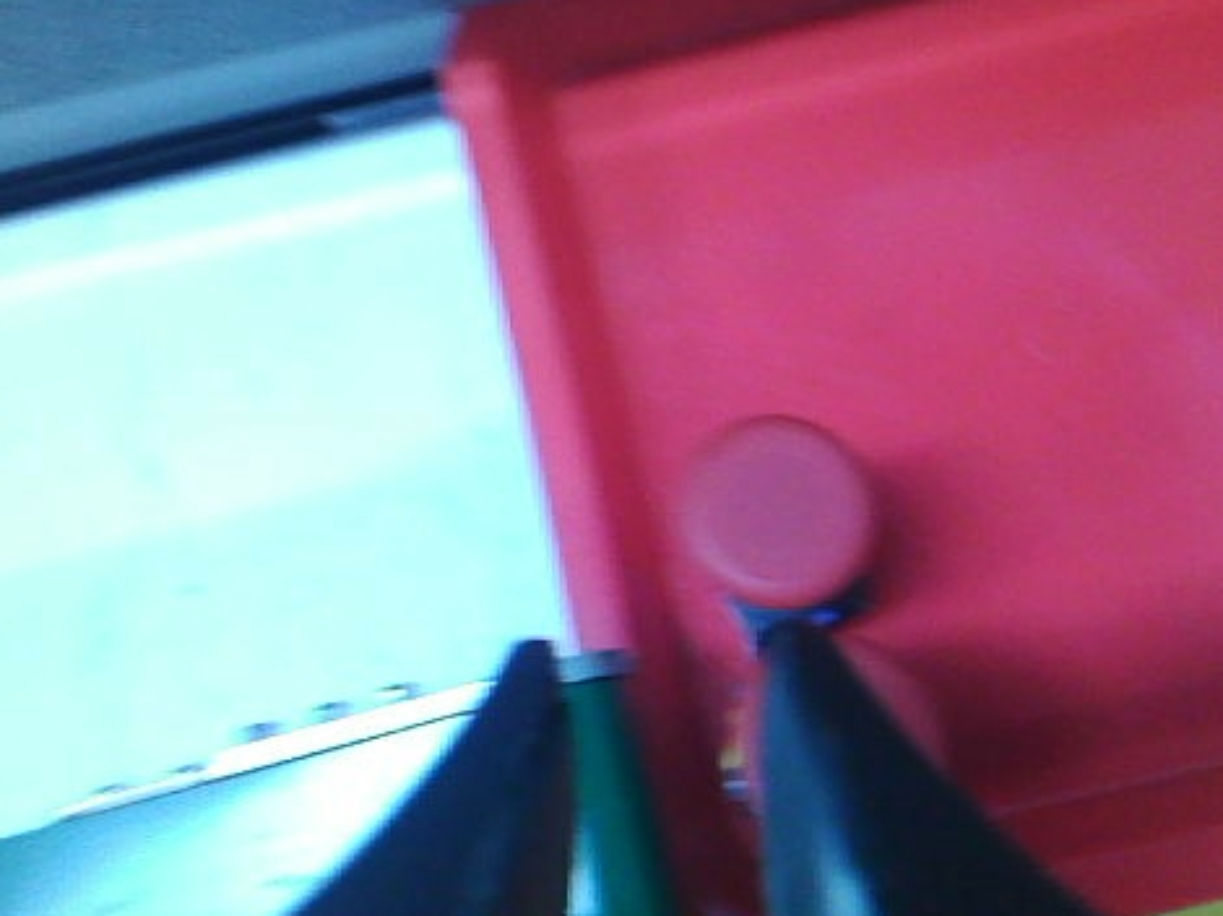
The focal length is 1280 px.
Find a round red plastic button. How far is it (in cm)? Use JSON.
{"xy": [781, 506], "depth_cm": 24.1}
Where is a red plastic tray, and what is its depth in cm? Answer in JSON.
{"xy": [1083, 227], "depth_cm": 33.5}
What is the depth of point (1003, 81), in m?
0.350
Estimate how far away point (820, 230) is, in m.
0.341
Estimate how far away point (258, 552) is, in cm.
32.7
